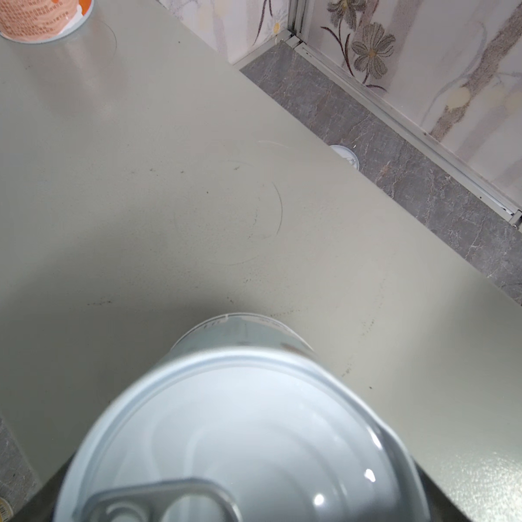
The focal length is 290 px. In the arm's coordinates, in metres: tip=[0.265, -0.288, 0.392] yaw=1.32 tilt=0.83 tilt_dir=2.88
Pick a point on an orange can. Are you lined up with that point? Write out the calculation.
Orange can: pixel (25, 20)
Spot straight below the gripper: (238, 413)
Error right in the image ~ -0.138 m
Error up in the image ~ 0.216 m
Image right, in the arm's axes = (cos(yaw), sin(yaw)) = (cos(1.32), sin(1.32)) = (0.248, 0.969)
Image up, in the arm's axes = (-sin(yaw), cos(yaw)) = (-0.969, 0.248)
Move = error right * image right + error up * image up = -0.138 * (0.248, 0.969) + 0.216 * (-0.969, 0.248) = (-0.244, -0.080) m
New position = tip + move = (0.265, -0.288) + (-0.244, -0.080) = (0.021, -0.368) m
Length of the move = sqrt((-0.244)**2 + (-0.080)**2) = 0.257 m
Lined up (within 0.02 m)? 0.257 >= 0.02, so no
